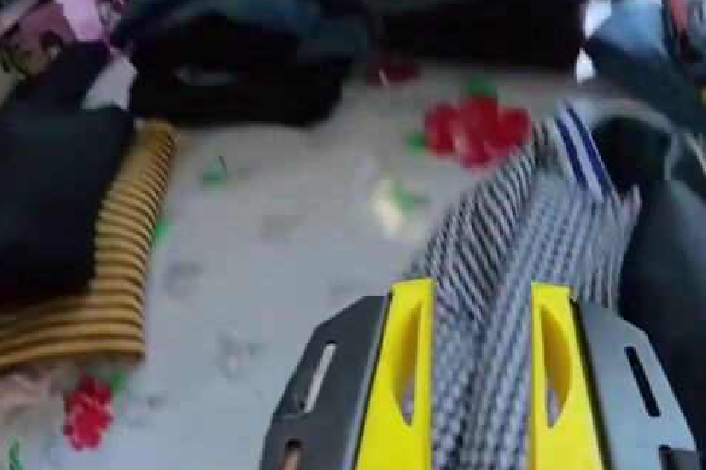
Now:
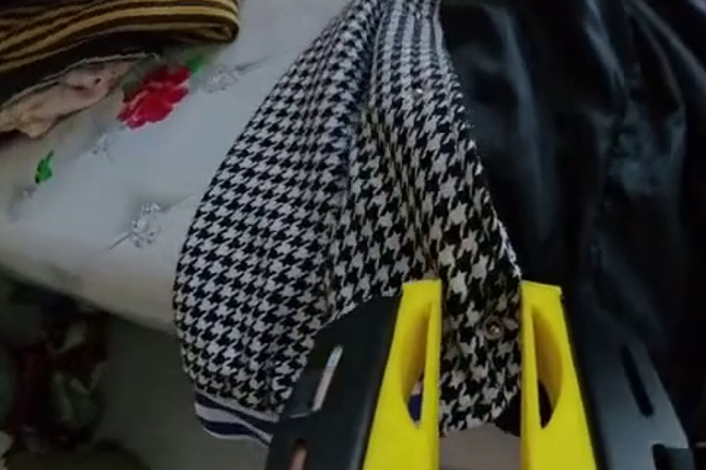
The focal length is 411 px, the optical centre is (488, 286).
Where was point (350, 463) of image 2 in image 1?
on the gripper
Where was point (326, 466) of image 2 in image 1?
on the gripper
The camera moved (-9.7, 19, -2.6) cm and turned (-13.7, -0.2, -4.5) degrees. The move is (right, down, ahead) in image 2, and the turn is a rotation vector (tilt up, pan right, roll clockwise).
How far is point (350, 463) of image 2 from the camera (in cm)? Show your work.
Same point in image 1: it moves with the camera, so can't triangulate
Depth ≈ 7.0 cm
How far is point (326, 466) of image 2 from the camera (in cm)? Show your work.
Same point in image 1: it moves with the camera, so can't triangulate
Depth ≈ 6.9 cm
